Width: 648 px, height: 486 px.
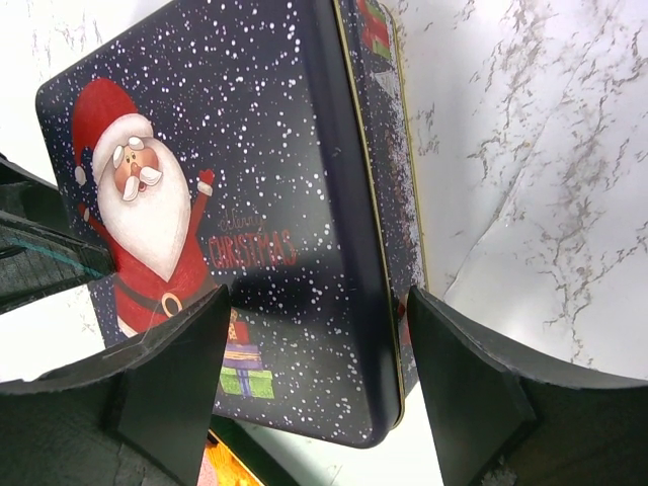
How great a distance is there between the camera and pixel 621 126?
0.437 feet

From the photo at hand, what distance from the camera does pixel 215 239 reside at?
148 millimetres

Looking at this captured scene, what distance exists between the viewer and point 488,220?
0.527 feet

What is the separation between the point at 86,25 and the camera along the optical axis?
0.912 ft

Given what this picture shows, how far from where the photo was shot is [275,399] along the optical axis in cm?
15.0

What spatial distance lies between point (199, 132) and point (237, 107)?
0.066 feet

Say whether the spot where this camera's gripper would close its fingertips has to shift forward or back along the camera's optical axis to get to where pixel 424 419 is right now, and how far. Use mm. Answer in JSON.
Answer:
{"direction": "forward", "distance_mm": 41}

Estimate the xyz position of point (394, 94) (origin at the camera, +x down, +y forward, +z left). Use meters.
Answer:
(-0.055, 0.146, -0.027)

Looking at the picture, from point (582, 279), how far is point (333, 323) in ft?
0.316

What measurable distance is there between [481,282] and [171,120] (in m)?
0.139

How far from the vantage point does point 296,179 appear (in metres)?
0.123

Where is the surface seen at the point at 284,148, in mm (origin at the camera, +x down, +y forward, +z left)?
(-30, 123, 12)

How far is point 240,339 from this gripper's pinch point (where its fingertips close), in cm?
3.4

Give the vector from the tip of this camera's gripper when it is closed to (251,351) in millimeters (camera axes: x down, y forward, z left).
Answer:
(20, 2, 25)

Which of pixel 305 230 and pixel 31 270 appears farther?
pixel 31 270

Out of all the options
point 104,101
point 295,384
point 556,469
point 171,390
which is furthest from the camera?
point 104,101

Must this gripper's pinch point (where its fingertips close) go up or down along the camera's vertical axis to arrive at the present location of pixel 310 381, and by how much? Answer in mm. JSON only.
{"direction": "down", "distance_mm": 28}

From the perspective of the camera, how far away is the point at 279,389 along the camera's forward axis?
0.484 ft

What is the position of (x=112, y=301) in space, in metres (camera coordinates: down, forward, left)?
(0.029, 0.198, 0.105)

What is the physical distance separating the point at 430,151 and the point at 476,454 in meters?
0.119

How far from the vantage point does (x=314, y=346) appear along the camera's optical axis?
0.441ft

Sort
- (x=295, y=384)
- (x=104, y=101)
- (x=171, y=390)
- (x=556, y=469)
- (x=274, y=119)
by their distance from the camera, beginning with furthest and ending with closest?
(x=104, y=101) → (x=295, y=384) → (x=274, y=119) → (x=171, y=390) → (x=556, y=469)

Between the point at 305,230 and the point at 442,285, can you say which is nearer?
the point at 305,230

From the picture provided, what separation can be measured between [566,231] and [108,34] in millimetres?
299

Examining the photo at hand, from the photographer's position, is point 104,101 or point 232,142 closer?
point 232,142

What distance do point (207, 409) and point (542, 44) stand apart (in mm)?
169

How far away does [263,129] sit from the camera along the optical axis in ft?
0.410
